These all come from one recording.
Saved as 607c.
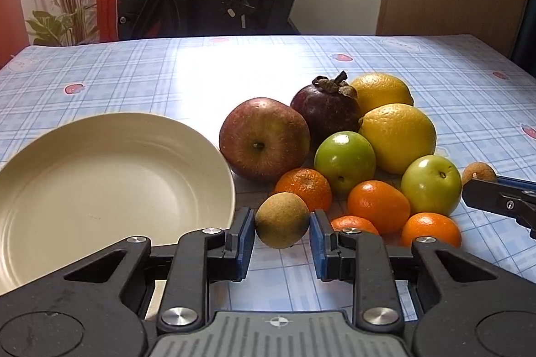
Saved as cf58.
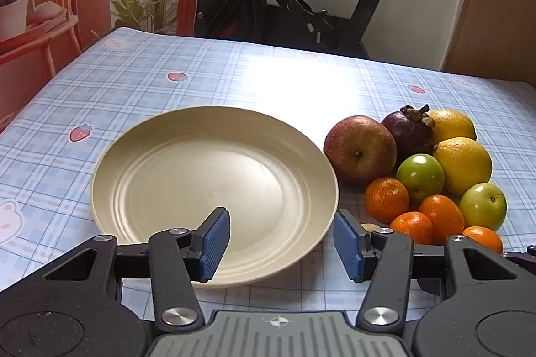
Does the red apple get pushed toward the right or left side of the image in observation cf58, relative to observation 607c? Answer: right
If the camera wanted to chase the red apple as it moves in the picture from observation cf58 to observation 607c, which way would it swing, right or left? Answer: left
